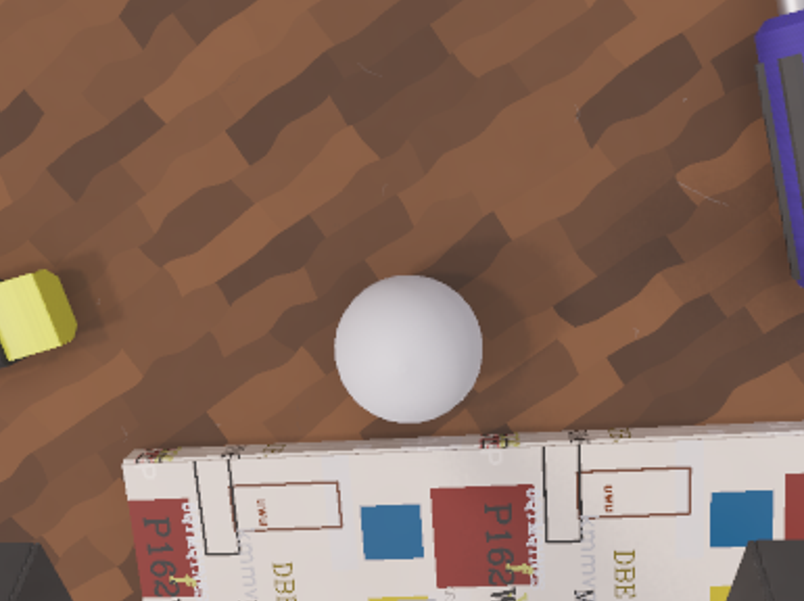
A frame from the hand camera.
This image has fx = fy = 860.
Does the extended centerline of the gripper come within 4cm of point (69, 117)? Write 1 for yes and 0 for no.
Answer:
0
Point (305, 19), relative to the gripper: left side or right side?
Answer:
left
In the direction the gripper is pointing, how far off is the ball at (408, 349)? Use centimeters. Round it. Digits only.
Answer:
8
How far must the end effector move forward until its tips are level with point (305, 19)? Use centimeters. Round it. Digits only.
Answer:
16
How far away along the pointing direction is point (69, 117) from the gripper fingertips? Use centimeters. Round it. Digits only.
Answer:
15
